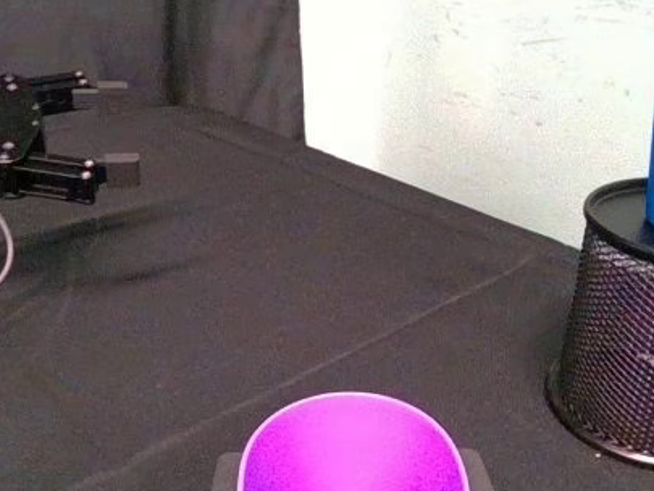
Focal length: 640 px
The z-distance from the camera to the point at 178,339 is 35.8 cm.
The camera depth at the point at 154,464 is 27.1 cm.
From the lens, the point at 372,469 is about 16.9 cm away.
Depth comparison of the point at 54,173 and the point at 640,414: the farther is the point at 54,173.
Measured from the camera, the point at 347,62 is 104.6 cm away.
Going straight from the point at 640,414 to the point at 117,391 covers 24.1 cm.
The camera sees the point at 117,391 at a depth of 31.6 cm.
